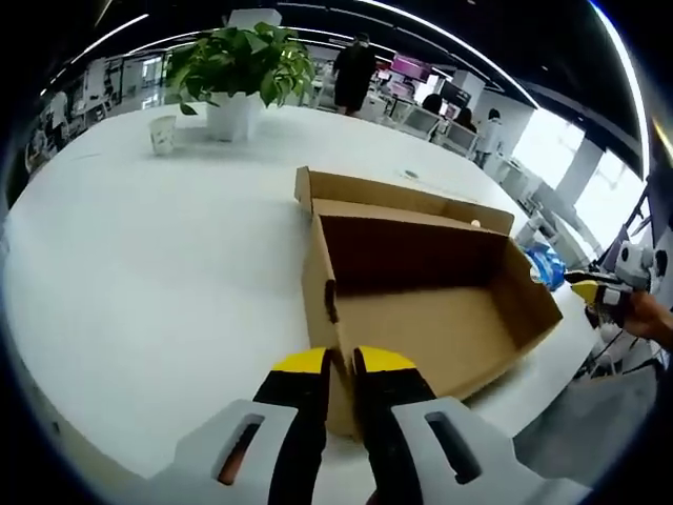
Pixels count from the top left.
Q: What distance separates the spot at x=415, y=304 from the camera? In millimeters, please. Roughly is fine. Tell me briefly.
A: About 226 mm.
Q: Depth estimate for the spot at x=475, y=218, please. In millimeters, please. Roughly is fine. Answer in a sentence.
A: I'd estimate 310 mm.
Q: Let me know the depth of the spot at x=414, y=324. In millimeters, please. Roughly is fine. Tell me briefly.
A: Estimated at 208 mm.
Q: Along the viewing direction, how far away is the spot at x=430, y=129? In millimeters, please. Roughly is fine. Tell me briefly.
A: Roughly 2254 mm.
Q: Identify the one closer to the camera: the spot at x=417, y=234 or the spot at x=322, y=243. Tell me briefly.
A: The spot at x=322, y=243.
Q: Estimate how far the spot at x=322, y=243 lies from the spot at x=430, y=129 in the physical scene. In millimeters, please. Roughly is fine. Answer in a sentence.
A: I get 2764 mm.
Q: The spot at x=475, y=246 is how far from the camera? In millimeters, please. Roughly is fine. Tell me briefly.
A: Estimated at 236 mm.
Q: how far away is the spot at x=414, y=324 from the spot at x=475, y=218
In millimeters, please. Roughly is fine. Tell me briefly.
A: Best guess: 214 mm.
